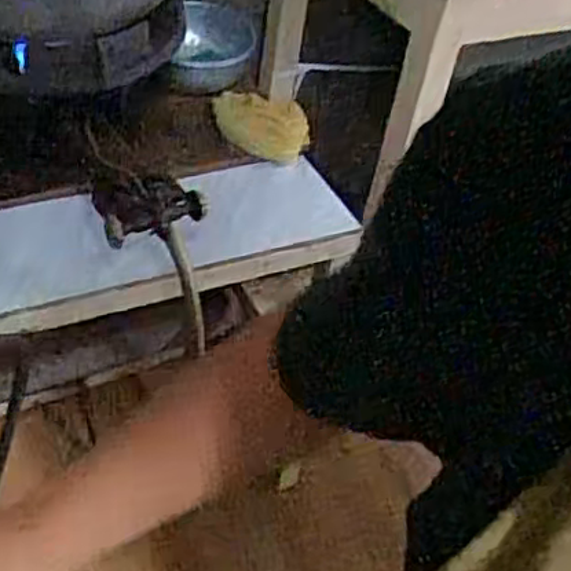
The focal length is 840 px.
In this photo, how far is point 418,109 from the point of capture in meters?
1.254

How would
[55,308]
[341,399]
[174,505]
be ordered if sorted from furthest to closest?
[341,399] > [55,308] > [174,505]

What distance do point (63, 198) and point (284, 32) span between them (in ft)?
2.352

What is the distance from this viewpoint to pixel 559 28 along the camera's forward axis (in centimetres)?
127.4

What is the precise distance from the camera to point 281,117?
1282 mm

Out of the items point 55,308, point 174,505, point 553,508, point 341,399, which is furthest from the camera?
point 341,399

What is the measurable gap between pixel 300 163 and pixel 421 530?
0.546 metres

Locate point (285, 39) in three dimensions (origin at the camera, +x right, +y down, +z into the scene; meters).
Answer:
(0.001, -0.493, 1.653)

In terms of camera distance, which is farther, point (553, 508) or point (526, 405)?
point (526, 405)

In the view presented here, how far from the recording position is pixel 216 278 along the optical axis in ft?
3.613

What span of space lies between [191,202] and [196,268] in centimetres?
10.8

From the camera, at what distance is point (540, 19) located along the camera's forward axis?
1255 millimetres

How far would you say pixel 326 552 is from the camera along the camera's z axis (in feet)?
3.538

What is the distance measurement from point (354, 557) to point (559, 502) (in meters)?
0.896

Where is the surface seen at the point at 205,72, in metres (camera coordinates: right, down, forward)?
(-0.128, -0.342, 1.320)

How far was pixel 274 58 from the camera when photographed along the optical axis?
166.9cm

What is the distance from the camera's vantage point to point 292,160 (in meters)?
1.284

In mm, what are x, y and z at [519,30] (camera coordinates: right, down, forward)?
(346, -378, 1248)

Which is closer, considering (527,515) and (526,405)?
(527,515)

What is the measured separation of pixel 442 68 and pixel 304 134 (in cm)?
22.3

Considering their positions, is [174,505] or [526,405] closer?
[174,505]

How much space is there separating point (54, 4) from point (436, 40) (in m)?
0.556

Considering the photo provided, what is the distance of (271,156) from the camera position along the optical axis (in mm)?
1278
